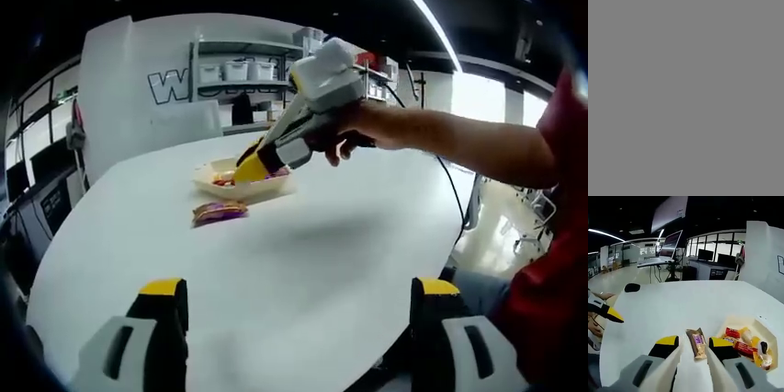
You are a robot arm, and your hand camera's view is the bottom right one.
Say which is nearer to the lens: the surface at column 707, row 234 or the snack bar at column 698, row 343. The snack bar at column 698, row 343.
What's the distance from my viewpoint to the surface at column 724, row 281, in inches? 27.7 in.
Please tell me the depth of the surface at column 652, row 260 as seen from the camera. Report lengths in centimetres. 60.9 cm.
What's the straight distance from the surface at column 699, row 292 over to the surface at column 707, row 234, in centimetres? 469.6 cm.
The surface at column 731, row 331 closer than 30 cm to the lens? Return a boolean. True
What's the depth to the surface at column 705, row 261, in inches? 96.3 in.
